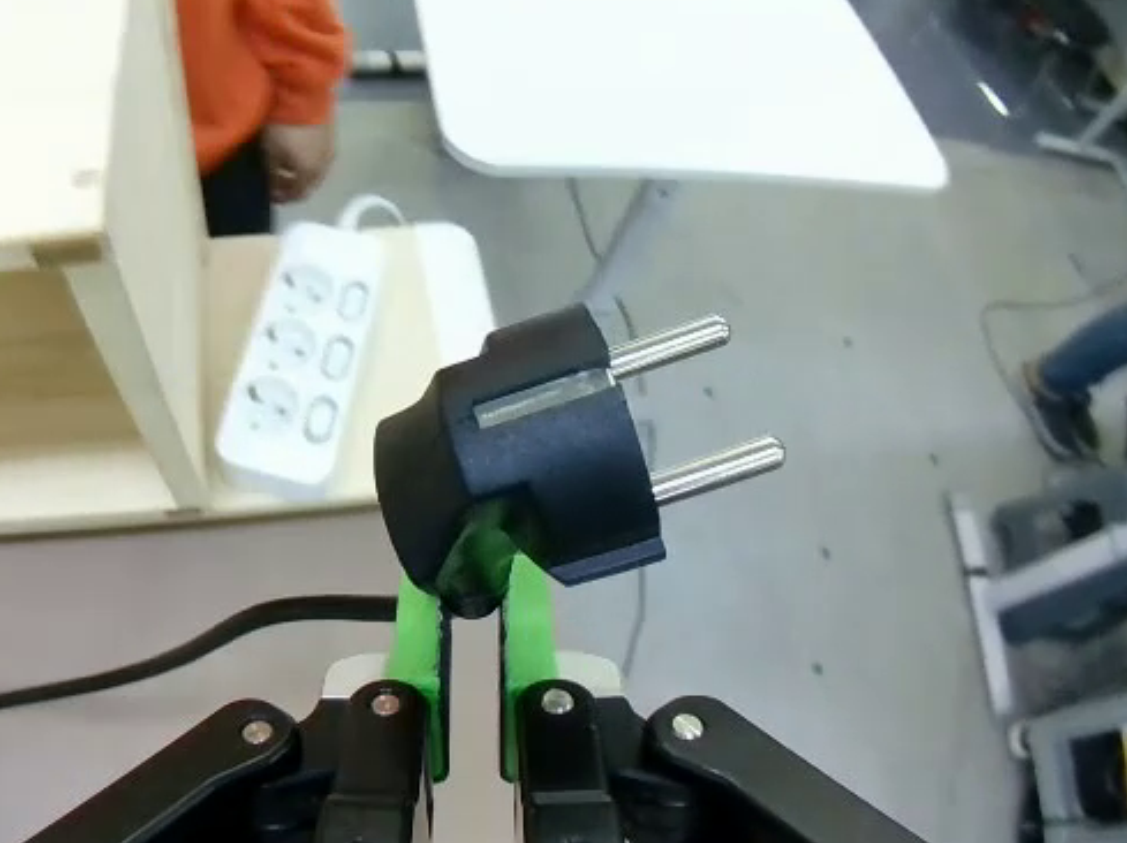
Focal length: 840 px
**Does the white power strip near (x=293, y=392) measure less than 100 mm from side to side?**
yes

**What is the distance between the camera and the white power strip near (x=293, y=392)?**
48.5 cm

